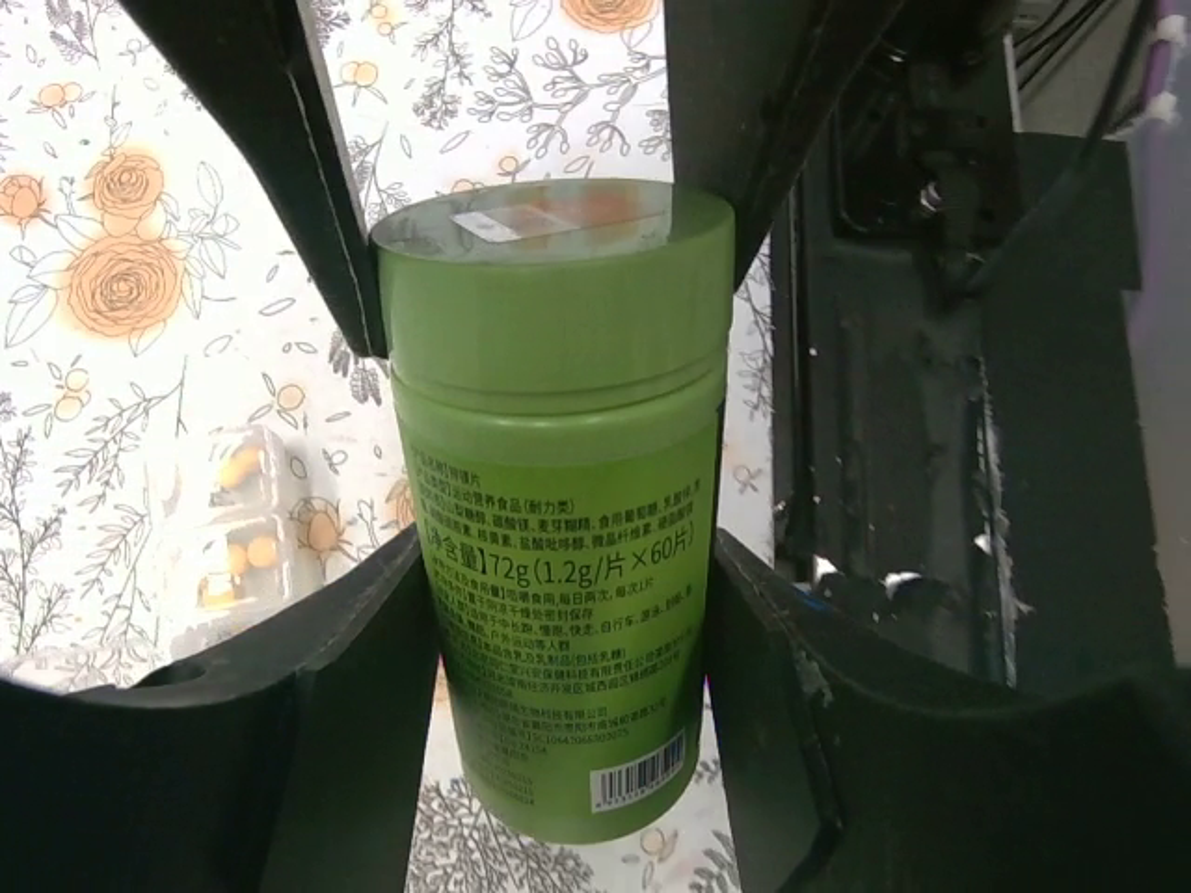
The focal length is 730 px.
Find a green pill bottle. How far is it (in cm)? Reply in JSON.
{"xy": [561, 307], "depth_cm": 8.0}
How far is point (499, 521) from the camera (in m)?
0.095
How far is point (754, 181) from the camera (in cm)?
9.6
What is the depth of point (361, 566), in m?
0.115
